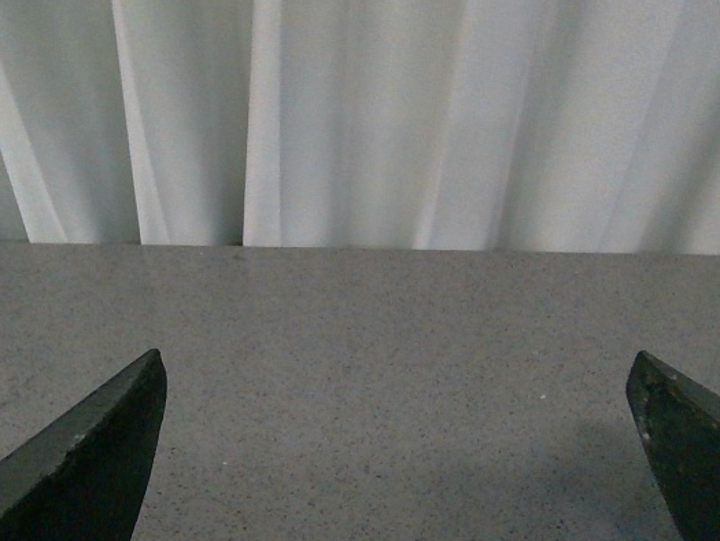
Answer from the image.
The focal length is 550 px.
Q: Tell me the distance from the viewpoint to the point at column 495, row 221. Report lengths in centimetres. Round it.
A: Roughly 67 cm
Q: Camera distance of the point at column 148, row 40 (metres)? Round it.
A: Roughly 0.50 m
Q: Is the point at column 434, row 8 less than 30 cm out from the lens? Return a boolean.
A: False
